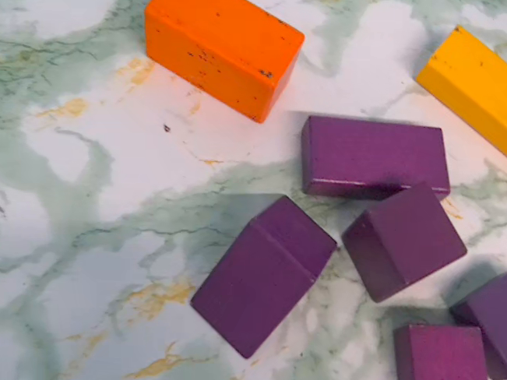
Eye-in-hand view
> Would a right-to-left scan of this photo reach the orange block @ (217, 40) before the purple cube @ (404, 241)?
No.
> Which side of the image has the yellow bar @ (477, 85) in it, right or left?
Right.
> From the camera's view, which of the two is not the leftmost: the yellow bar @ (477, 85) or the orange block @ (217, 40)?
The yellow bar.
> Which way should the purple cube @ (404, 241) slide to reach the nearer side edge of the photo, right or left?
Right.
